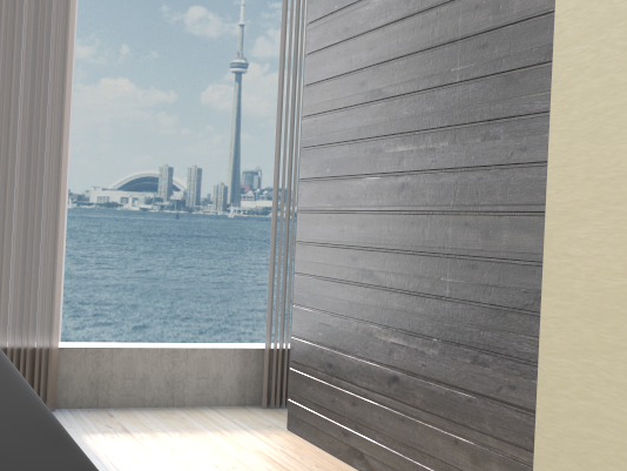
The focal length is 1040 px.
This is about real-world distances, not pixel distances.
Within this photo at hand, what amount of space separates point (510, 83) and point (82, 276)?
3313 cm

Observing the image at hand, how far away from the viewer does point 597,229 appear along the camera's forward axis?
39.5 inches

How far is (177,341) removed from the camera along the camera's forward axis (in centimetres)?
3435

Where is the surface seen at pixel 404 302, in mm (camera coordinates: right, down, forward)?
(288, 211, 3303)

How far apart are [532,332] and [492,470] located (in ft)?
1.36

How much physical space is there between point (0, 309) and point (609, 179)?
3.62m

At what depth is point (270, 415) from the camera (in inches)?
178

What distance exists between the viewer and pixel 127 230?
114 ft

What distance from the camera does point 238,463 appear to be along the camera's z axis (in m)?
3.59

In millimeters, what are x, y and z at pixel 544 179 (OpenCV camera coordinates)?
(579, -142, 2619)

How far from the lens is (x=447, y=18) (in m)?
3.11

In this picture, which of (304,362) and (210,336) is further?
(210,336)

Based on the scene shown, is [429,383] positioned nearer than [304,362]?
Yes

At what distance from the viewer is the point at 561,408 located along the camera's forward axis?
104 centimetres

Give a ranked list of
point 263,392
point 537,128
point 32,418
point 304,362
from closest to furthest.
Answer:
point 32,418 → point 537,128 → point 304,362 → point 263,392

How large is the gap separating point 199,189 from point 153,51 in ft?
16.0

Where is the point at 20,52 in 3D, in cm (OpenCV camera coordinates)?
(-121, -76, 428)

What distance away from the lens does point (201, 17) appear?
112 ft

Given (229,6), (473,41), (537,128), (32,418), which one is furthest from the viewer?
(229,6)

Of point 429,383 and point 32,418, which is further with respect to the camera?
point 429,383

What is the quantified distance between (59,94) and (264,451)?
171cm

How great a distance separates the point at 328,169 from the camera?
393 centimetres

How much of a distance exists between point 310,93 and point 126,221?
102 feet
